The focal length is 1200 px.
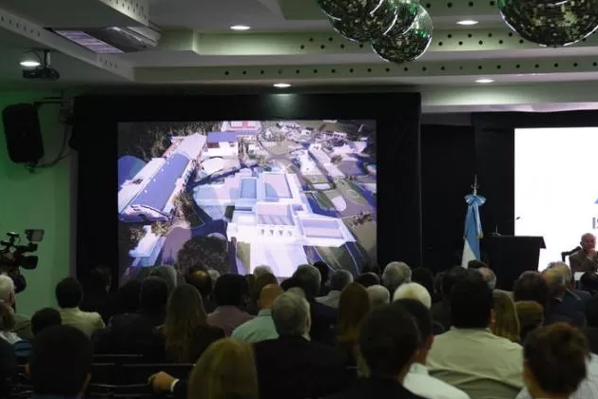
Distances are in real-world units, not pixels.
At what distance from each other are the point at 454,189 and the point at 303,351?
13.0 meters

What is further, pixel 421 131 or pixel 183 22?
pixel 421 131

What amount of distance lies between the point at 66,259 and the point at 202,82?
289 cm

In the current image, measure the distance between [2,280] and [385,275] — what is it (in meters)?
2.92

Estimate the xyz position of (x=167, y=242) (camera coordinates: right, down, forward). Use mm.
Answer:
(-1595, 526, 14521)

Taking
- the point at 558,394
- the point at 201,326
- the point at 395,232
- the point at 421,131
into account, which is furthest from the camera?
the point at 421,131

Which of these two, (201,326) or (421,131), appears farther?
(421,131)

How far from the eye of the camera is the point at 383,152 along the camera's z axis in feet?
47.4

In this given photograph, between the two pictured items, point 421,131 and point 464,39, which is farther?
point 421,131

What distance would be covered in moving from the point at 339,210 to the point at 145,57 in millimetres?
3042

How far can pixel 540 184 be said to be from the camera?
53.7 ft

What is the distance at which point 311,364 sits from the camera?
5221mm

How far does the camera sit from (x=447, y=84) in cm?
1476

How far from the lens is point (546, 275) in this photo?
787 cm

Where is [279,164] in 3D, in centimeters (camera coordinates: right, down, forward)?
(-23, -42, 1447)

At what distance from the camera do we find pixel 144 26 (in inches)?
411

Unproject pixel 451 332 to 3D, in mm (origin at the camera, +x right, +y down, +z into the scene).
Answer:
(632, 552, 4996)

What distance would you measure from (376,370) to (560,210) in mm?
13100

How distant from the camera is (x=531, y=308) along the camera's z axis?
6.25 m

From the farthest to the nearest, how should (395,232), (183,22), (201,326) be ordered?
(395,232)
(183,22)
(201,326)

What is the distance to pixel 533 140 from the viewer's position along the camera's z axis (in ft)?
54.0

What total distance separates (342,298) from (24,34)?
17.4 feet

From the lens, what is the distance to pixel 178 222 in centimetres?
1450
